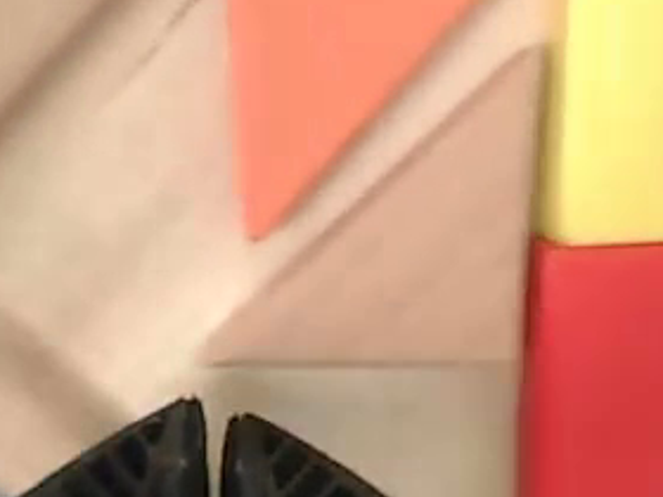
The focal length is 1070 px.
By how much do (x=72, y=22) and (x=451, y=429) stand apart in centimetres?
6.5

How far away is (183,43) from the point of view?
11.7cm

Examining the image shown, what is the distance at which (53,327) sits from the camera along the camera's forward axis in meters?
0.124

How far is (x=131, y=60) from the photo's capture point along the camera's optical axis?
0.117 metres

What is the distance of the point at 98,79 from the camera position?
0.117m

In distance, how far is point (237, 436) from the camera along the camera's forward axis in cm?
11.7

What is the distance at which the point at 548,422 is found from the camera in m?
0.127

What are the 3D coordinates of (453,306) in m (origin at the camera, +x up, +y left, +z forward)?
(-0.007, -0.014, 0.127)

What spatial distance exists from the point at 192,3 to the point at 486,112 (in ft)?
0.113

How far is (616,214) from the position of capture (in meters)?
0.122

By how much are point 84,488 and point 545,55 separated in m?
0.068

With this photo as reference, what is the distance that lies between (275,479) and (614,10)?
0.201ft

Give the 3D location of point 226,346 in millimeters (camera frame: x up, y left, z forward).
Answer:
(-12, 12, 126)

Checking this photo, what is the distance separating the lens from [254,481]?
111mm

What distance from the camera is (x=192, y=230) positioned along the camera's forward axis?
123mm

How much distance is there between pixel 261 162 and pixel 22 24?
2.9cm

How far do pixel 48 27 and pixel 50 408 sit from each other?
1.78 inches

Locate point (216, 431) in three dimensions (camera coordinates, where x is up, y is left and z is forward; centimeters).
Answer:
(-2.2, 1.4, 13.0)
